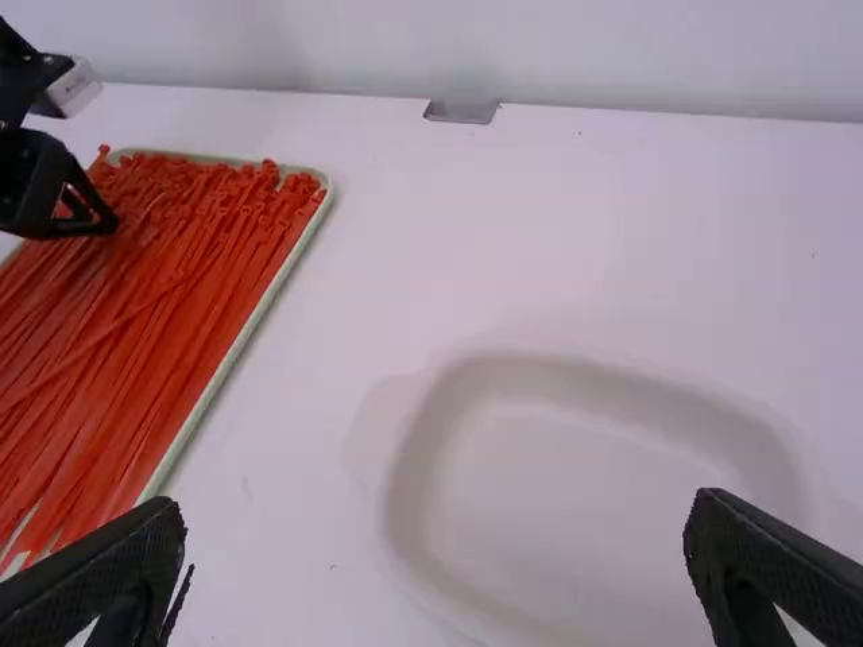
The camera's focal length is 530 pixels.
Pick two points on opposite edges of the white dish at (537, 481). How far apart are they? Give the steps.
Real size ≈ 19.1 cm
Opposite edges: (372, 496), (801, 501)
Apparent size = sqrt((801 - 372)^2 + (501 - 496)^2) = 429 px
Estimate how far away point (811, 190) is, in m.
0.362
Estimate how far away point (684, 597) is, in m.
0.241
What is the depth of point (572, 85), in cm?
45.8
